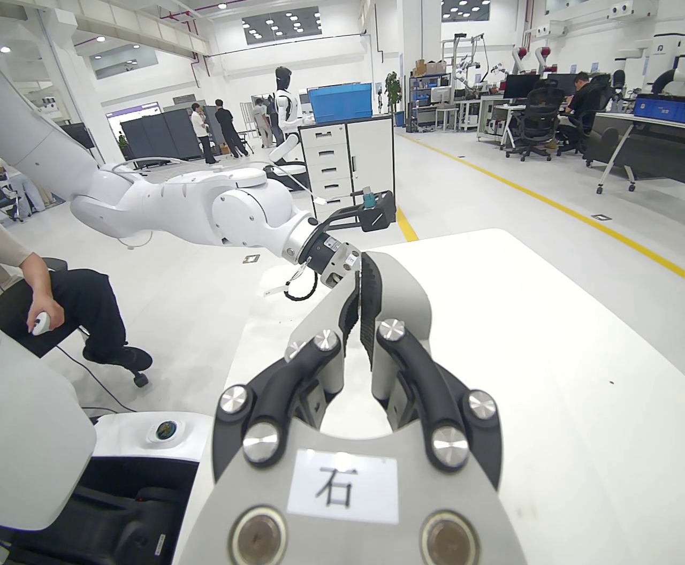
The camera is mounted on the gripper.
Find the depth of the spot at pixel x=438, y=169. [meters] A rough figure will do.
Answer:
roughly 3.92 meters
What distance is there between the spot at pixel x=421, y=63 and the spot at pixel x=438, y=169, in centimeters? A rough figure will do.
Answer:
roughly 307 centimeters
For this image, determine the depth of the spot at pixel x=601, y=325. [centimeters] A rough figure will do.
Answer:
roughly 35 centimeters
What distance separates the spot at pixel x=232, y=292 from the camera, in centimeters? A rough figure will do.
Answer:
roughly 183 centimeters
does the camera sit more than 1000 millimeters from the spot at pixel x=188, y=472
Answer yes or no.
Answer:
no
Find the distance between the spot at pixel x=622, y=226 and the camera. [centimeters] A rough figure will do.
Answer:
roughly 195 centimeters
